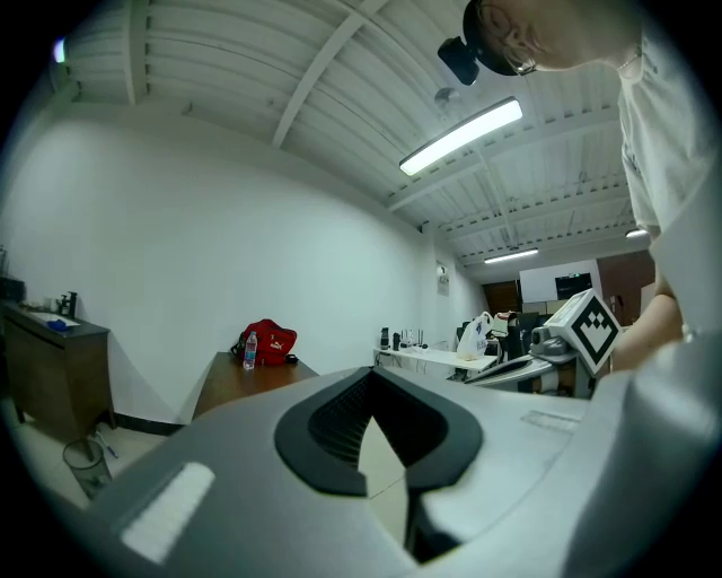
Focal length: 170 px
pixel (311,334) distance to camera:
145.4cm
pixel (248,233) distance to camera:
118.3cm
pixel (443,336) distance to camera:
263.8cm
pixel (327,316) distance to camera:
157.8cm
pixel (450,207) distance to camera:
242.3cm
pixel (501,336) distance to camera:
203.2cm
